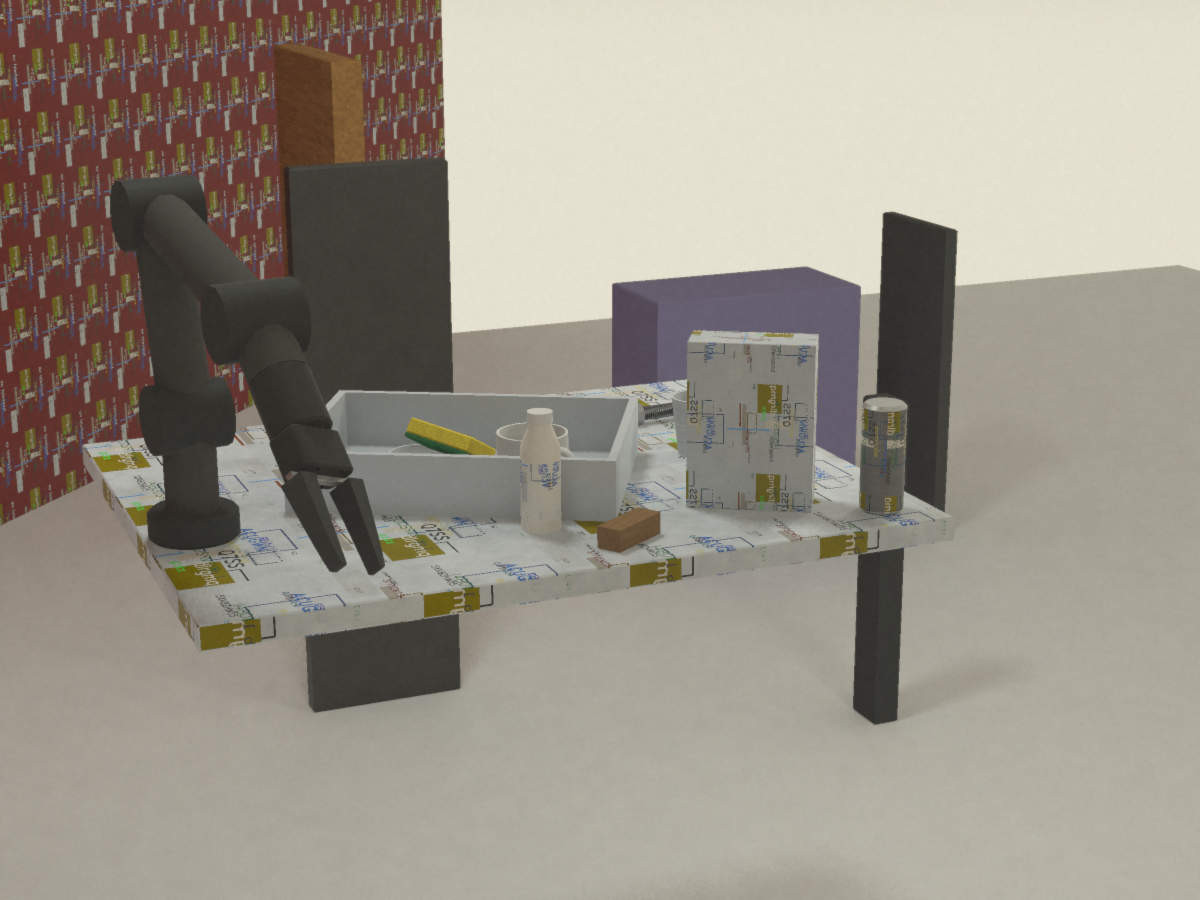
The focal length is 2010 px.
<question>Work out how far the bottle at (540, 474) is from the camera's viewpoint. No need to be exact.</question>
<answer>2.3 m</answer>
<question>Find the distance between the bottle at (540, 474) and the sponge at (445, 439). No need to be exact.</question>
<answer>0.2 m</answer>
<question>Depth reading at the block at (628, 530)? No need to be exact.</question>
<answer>2.3 m</answer>
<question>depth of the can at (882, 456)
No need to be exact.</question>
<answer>2.4 m</answer>
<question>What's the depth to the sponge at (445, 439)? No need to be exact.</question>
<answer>2.5 m</answer>
